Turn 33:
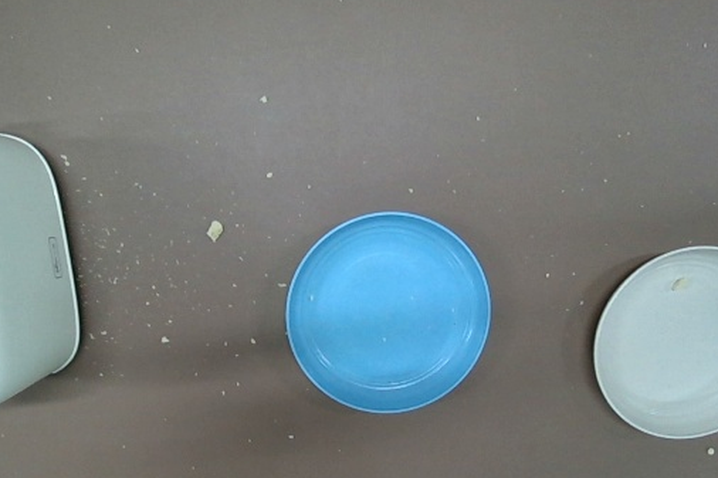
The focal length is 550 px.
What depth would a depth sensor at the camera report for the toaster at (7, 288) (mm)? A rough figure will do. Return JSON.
{"answer_mm": 419}

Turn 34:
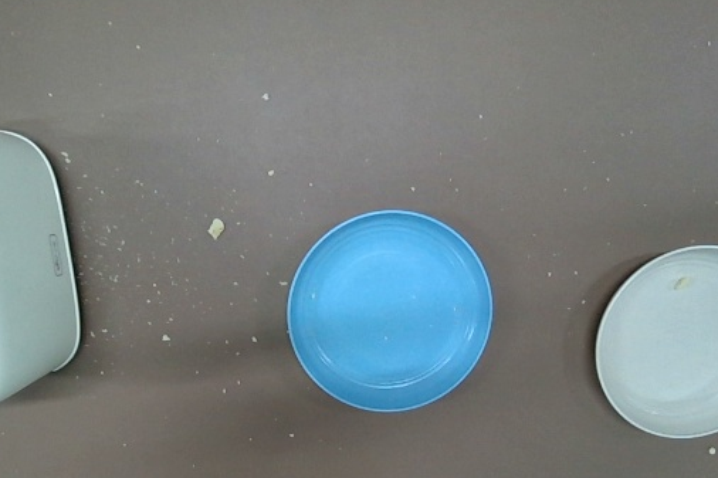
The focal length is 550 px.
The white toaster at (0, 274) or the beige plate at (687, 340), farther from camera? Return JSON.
{"answer": "beige plate"}

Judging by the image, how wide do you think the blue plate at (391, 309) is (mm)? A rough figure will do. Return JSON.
{"answer_mm": 200}

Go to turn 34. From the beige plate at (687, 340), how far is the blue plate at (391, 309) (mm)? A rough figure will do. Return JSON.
{"answer_mm": 298}

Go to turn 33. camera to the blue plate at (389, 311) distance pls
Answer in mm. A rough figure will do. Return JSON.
{"answer_mm": 552}

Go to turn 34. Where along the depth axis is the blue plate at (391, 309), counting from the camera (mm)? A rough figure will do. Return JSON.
{"answer_mm": 551}

